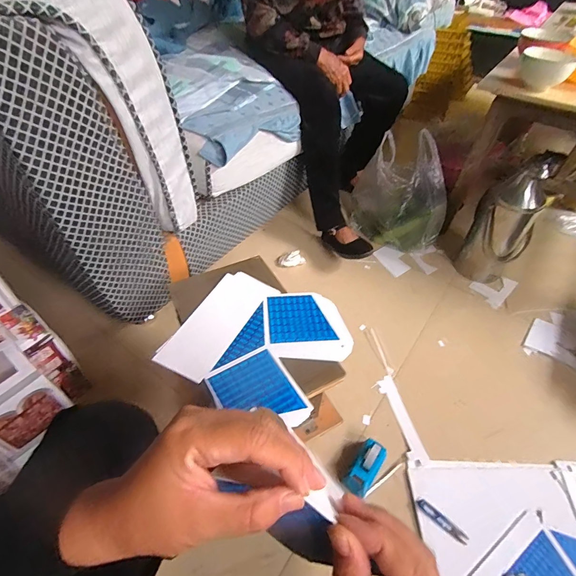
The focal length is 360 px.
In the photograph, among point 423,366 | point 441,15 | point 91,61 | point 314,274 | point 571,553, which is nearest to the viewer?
point 91,61

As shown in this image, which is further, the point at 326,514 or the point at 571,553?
the point at 571,553

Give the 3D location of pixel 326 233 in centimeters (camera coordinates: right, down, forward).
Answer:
(13.3, -18.6, 123.1)

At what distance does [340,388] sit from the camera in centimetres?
91.7

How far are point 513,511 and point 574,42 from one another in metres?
1.190

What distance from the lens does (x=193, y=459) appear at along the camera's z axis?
20.2 centimetres

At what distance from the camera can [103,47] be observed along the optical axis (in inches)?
21.81

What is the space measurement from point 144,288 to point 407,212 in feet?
2.948

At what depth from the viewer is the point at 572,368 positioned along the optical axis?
0.978m

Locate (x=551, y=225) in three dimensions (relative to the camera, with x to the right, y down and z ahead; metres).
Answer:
(1.049, -0.248, 1.429)

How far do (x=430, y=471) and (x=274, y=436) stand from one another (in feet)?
2.390

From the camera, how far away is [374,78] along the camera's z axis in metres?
1.311

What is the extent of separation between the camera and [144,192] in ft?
2.491

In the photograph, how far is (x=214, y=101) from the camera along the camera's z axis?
38.97 inches

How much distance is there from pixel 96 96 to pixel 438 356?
3.238ft

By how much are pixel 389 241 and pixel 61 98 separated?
3.395ft

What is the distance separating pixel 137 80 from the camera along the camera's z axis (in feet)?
2.058

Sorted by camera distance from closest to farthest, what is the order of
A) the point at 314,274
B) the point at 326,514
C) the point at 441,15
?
the point at 326,514
the point at 314,274
the point at 441,15

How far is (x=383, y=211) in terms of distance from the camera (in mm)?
1290

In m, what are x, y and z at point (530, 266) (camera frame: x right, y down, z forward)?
(0.846, -0.074, 1.251)

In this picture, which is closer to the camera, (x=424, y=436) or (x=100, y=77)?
(x=100, y=77)
